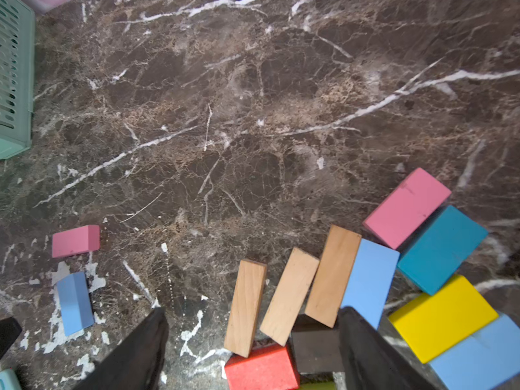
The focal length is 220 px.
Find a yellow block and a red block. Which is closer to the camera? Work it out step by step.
Yellow block: pixel (437, 320), depth ≈ 16.0 cm
Red block: pixel (266, 371), depth ≈ 18.7 cm
Depths: 16.0 < 18.7
Closer to the camera: yellow block
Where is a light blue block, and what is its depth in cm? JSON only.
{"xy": [498, 351], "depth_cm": 14.8}
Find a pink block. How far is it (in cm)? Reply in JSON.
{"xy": [417, 197], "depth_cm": 17.5}
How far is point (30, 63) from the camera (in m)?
0.370
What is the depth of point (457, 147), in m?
0.185
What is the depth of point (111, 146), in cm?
29.5
